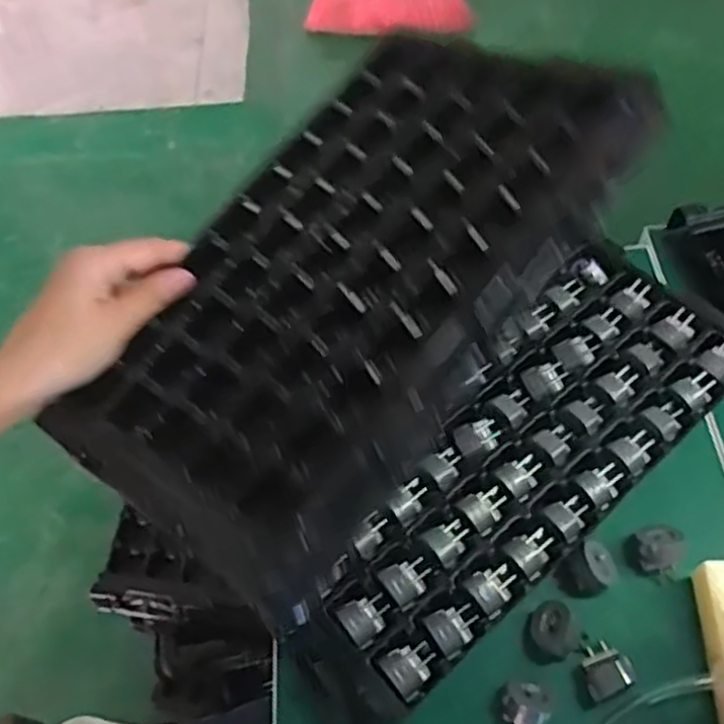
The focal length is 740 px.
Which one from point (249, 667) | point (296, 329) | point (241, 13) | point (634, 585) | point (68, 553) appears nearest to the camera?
point (296, 329)

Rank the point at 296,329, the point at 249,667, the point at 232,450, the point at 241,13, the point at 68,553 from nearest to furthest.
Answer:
the point at 232,450, the point at 296,329, the point at 249,667, the point at 68,553, the point at 241,13

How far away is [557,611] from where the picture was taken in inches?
16.67

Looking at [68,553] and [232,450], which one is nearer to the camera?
[232,450]

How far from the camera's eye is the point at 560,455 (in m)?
0.48

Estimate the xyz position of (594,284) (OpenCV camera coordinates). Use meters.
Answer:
(0.171, -0.057, 0.546)

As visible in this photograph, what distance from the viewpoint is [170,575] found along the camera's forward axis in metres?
0.77

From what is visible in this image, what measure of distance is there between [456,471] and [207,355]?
0.17 metres

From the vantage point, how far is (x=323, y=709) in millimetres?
418

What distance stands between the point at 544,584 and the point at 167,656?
1.657 feet

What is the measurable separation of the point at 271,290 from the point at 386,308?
0.08 meters

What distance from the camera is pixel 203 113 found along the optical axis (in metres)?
2.00

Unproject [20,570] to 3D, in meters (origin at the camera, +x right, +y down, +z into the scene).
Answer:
(-0.581, 0.355, 1.273)

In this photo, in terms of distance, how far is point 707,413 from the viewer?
0.49 metres

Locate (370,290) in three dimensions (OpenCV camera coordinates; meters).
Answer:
(0.004, -0.039, 0.406)

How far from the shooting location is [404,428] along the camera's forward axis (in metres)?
0.34

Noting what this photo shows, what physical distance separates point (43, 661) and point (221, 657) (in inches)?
20.90

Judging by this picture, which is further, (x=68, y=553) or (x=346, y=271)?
(x=68, y=553)

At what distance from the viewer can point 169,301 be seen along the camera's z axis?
0.45 meters

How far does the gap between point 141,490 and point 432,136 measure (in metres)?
0.27

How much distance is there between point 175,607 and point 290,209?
0.48 meters

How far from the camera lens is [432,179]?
44.0cm

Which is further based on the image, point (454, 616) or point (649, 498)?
point (649, 498)
